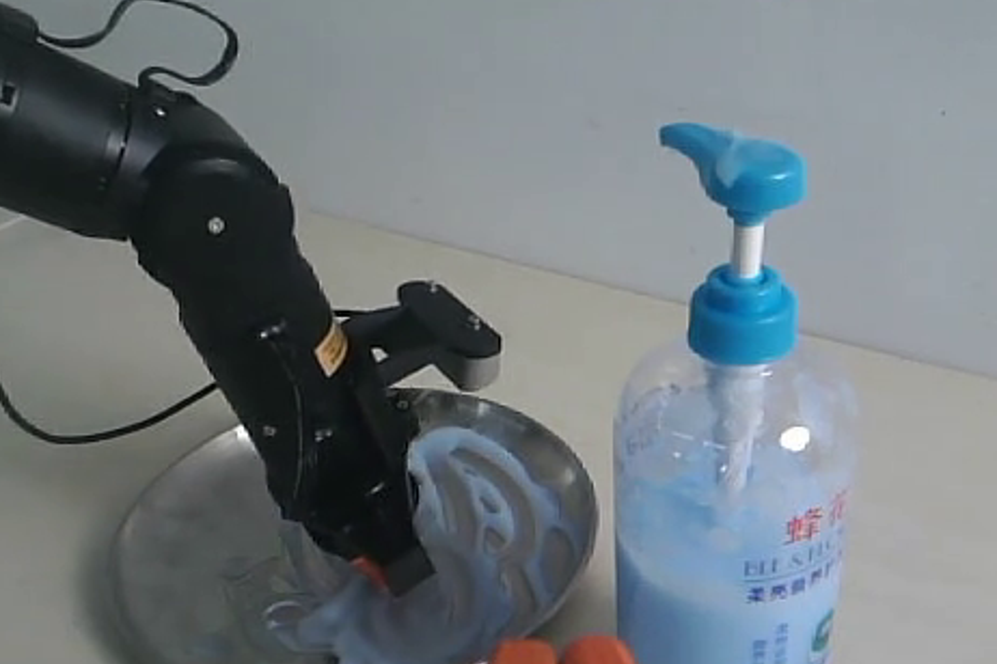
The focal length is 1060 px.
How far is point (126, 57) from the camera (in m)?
1.012
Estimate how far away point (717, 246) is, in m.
0.762
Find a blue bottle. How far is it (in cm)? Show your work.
Position in the image: (732, 557)
Endpoints: (615, 447), (851, 472)
Size in the image = sqrt((851 - 615)**2 + (472 - 447)**2) = 237 px
Physical size ~ 8.5 cm
Distance from the camera = focal length * physical size / size in the image = 1060 * 8.5 / 237 = 38.0 cm
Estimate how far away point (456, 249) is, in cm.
90.1
